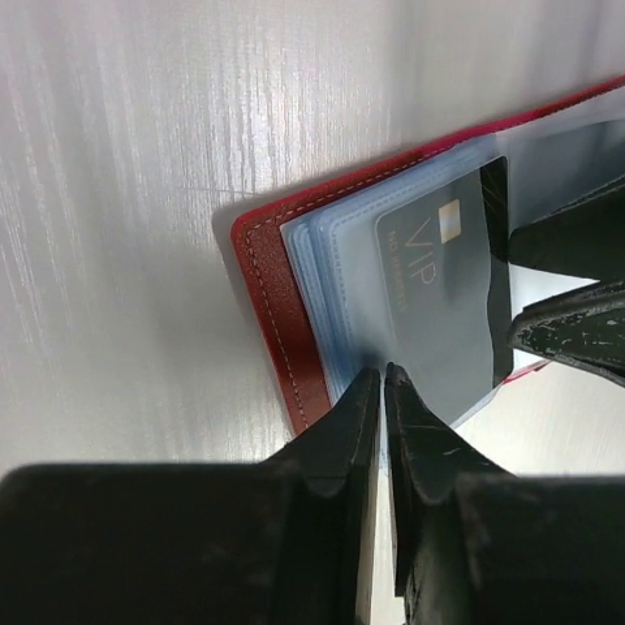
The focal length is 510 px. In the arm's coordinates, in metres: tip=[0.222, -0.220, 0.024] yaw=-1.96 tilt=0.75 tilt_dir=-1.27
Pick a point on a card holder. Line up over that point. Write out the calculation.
Card holder: at (274, 293)
Where the gripper would land: (355, 360)
Gap right in the image ≈ -0.027 m
Gap up in the image ≈ 0.031 m
Image right, in the arm's axes = (cos(yaw), sin(yaw)) = (cos(-1.96), sin(-1.96)) = (-0.379, -0.925)
Image up, in the arm's axes = (-sin(yaw), cos(yaw)) = (0.925, -0.379)
Move = gap right · image right + gap up · image up = -0.027 · (-0.379, -0.925) + 0.031 · (0.925, -0.379) = (0.039, 0.013) m
Target = tip + move = (0.222, -0.220) + (0.039, 0.013) = (0.261, -0.207) m
Distance to move = √(0.039² + 0.013²) = 0.041 m
Lined up already (within 0.02 m)? 0.041 ≥ 0.02, so no
